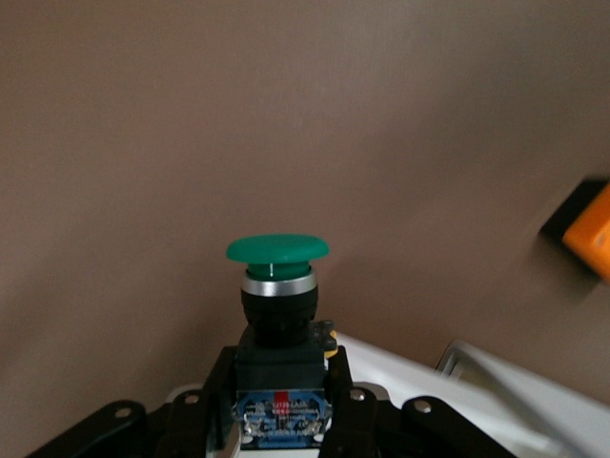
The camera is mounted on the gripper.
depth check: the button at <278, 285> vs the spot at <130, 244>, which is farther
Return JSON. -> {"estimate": "spot at <130, 244>"}
